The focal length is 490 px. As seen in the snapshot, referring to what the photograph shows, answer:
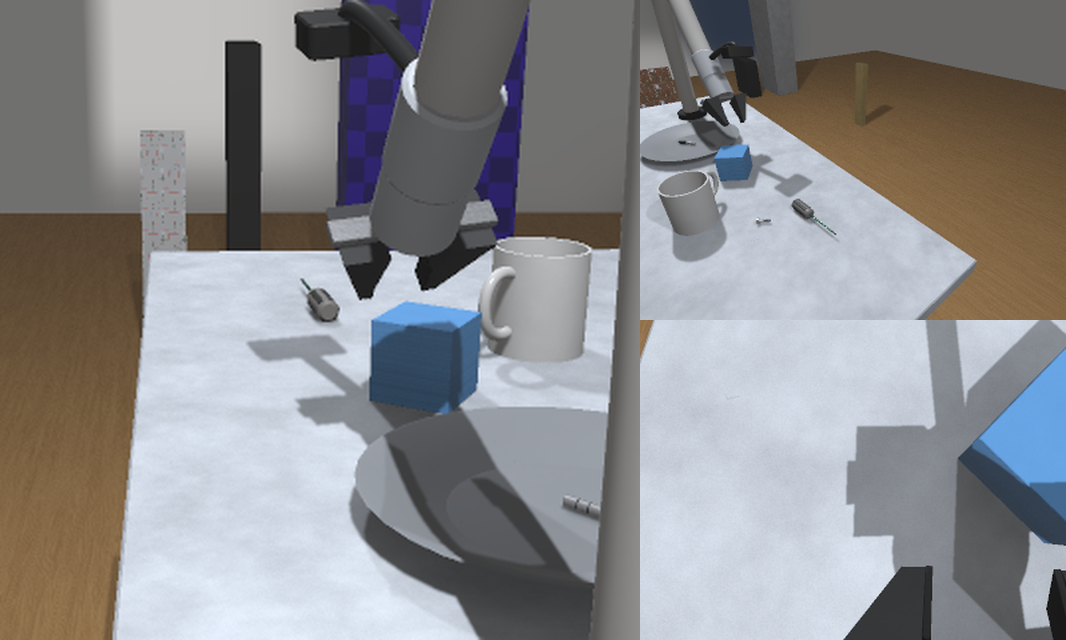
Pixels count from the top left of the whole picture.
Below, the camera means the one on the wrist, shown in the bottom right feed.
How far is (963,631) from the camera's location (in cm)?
24.4

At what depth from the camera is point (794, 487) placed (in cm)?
25.6

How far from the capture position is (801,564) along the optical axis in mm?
252

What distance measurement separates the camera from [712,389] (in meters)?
0.26

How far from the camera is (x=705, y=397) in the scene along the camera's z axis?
26.4cm

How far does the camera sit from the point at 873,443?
0.26 metres

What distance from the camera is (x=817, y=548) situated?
9.94 inches
